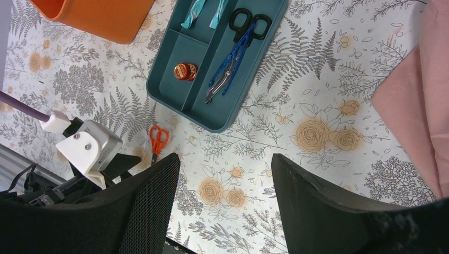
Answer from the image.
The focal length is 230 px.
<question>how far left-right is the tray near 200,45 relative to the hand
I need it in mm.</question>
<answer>40 mm to the left</answer>
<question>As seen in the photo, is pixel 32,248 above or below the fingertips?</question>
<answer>below</answer>
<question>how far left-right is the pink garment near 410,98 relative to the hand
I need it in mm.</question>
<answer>203 mm to the right</answer>
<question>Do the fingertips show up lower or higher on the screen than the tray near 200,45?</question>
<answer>lower</answer>
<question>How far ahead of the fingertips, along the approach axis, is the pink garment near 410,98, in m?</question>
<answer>0.11 m</answer>
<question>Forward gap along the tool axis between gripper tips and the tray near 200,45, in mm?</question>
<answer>245 mm</answer>
